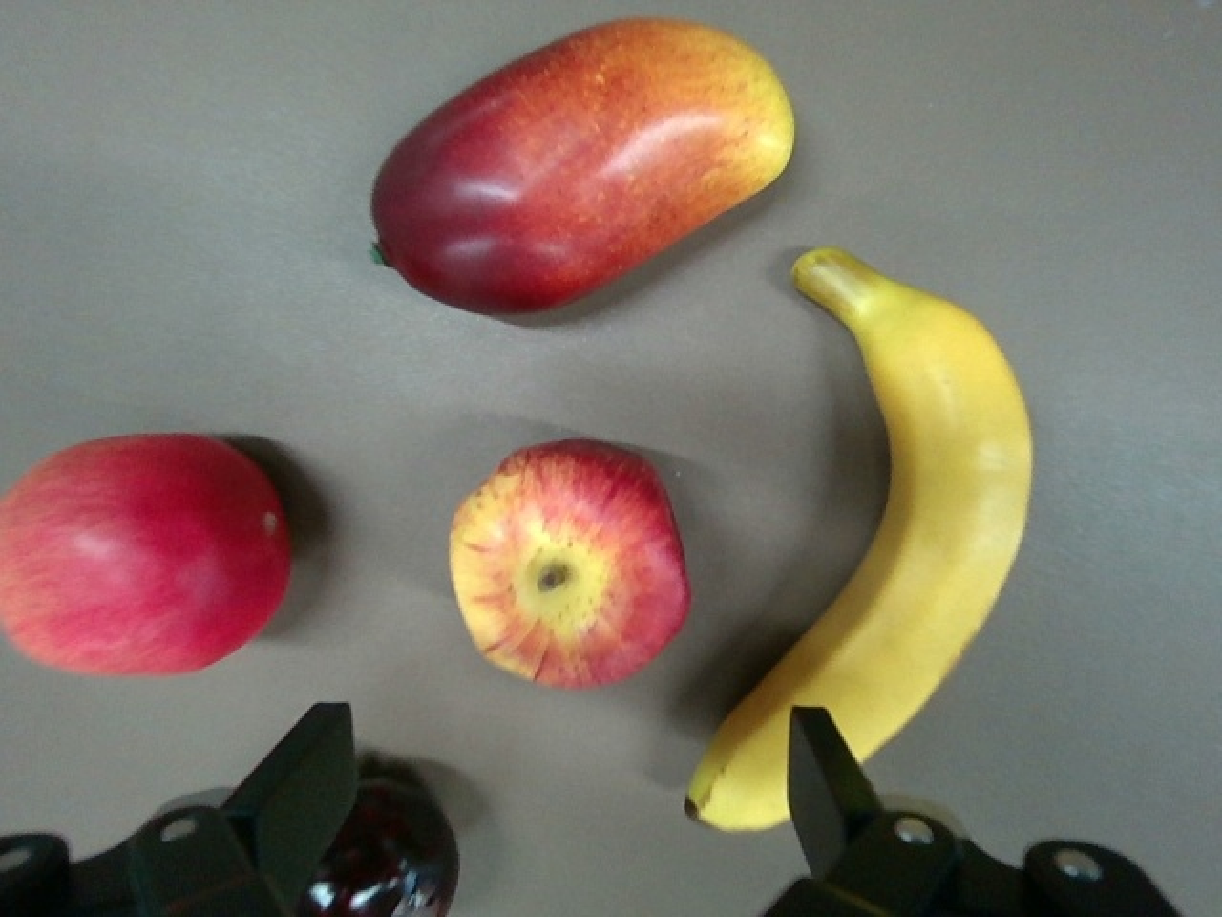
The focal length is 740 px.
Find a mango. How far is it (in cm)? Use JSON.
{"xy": [583, 163], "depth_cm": 18.8}
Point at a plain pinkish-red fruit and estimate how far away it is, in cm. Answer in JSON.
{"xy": [140, 551], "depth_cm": 19.8}
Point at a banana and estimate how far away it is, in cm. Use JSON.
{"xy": [917, 554], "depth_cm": 21.7}
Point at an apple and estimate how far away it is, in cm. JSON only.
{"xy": [568, 562], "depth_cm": 19.8}
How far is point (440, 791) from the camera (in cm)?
27.5
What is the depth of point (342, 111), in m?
0.244
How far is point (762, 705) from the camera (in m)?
0.238
